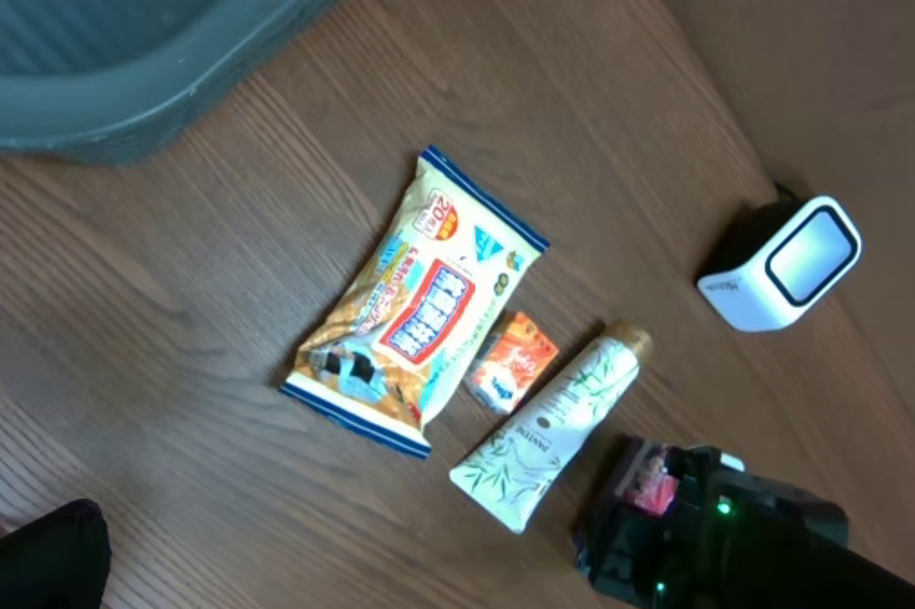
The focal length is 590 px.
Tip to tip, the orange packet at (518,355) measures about 0.081 metres.
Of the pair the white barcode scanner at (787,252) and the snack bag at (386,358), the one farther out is the white barcode scanner.
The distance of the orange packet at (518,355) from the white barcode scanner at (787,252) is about 0.286 metres.
